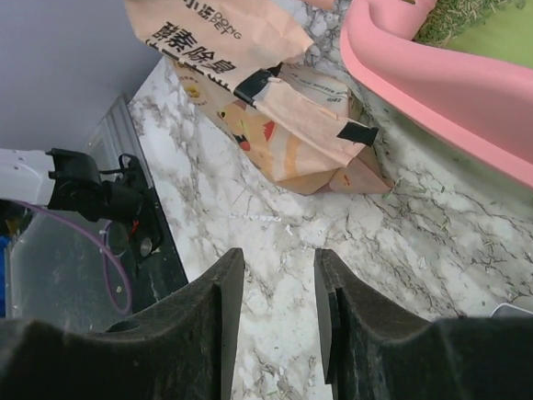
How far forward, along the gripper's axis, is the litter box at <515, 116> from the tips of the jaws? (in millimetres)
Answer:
79 mm
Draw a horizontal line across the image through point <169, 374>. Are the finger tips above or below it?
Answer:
above
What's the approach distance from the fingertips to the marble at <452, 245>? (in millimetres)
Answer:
94 mm
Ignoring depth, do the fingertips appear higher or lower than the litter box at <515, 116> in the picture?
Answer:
lower
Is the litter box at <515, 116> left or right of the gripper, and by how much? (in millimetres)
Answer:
right: 127 mm
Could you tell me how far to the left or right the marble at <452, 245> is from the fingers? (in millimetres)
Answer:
right: 145 mm
